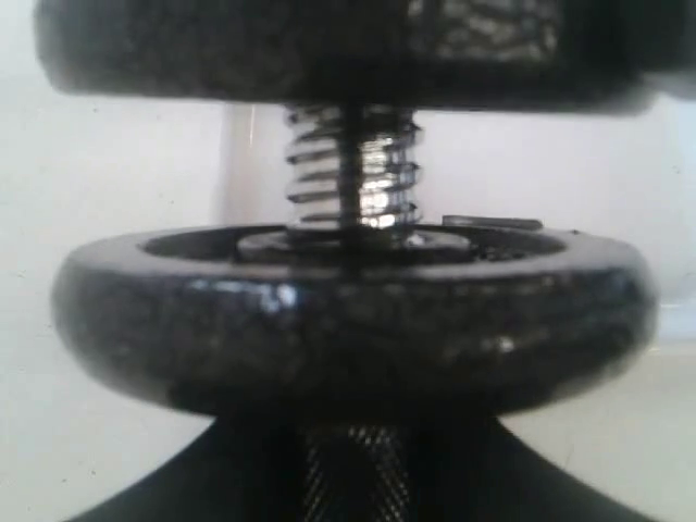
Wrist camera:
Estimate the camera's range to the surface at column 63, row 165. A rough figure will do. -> about 0.21 m
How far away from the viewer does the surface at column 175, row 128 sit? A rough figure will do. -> about 0.21 m
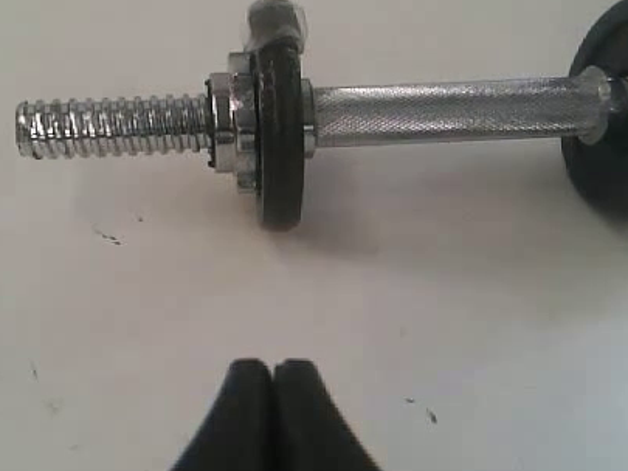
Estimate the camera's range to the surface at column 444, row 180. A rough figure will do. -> about 0.35 m
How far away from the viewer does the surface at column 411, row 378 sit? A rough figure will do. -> about 0.27 m
